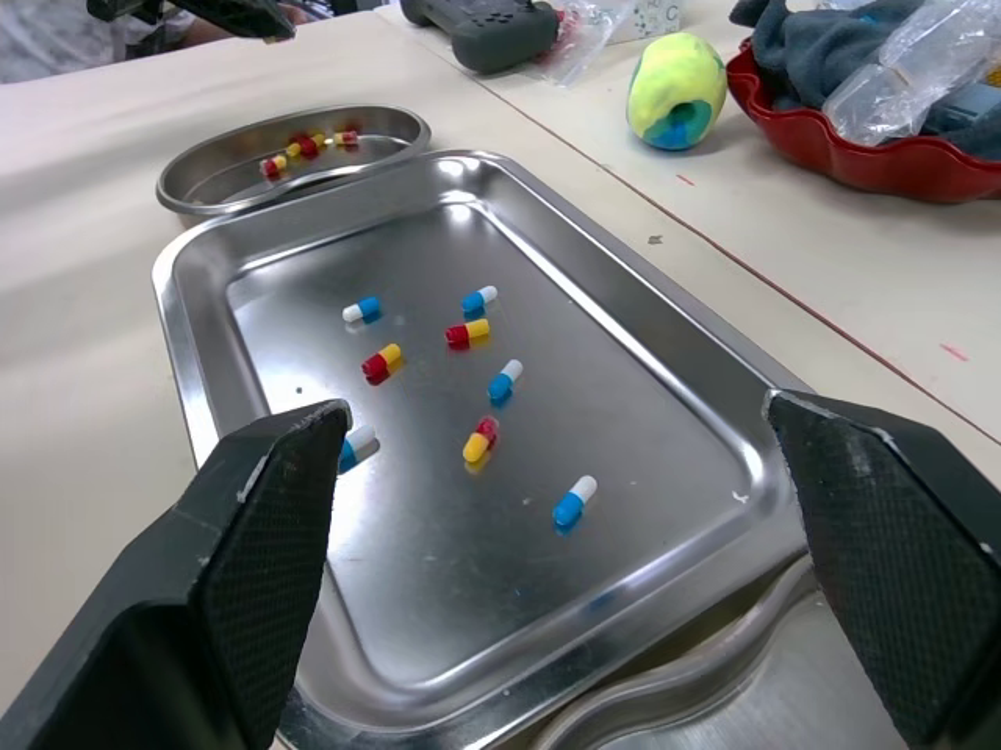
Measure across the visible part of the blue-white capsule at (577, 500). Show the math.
True size: about 2.4 cm
Edges: (555, 527), (595, 479)
Size in the image = sqrt((595 - 555)^2 + (527 - 479)^2) = 62 px
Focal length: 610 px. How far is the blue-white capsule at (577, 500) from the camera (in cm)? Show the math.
Depth = focal length * true size / size in the image = 610 * 2.4 / 62 = 23.6 cm
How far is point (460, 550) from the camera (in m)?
0.214
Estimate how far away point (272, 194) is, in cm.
35.8
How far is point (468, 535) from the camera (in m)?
0.219
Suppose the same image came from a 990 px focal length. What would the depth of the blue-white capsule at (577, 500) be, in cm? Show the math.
Depth = focal length * true size / size in the image = 990 * 2.4 / 62 = 38.3 cm
